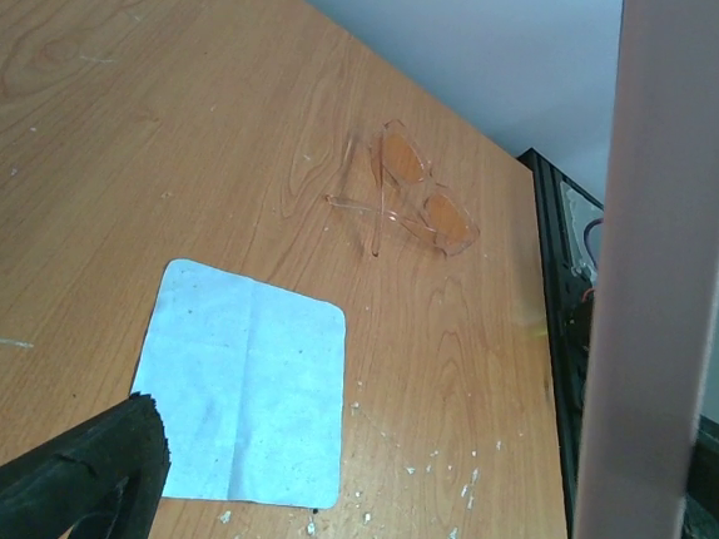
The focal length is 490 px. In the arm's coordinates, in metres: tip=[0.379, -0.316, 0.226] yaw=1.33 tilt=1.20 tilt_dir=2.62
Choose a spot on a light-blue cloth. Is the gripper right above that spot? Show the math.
Light-blue cloth: at (241, 365)
Where the gripper would land: below the image
Gap right in the image ≈ 0.030 m
Gap up in the image ≈ 0.104 m
Image right, in the arm's axes = (cos(yaw), sin(yaw)) = (cos(1.33), sin(1.33)) = (0.238, 0.971)
Image up, in the arm's axes = (-sin(yaw), cos(yaw)) = (-0.971, 0.238)
Move = gap right × image right + gap up × image up = 0.030 × (0.238, 0.971) + 0.104 × (-0.971, 0.238) = (-0.094, 0.054) m
Goal = tip + move = (0.379, -0.316) + (-0.094, 0.054) = (0.285, -0.262) m
Length of the move = √((-0.094)² + 0.054²) = 0.108 m
Lined up (within 0.02 m)? 0.108 ≥ 0.02, so no
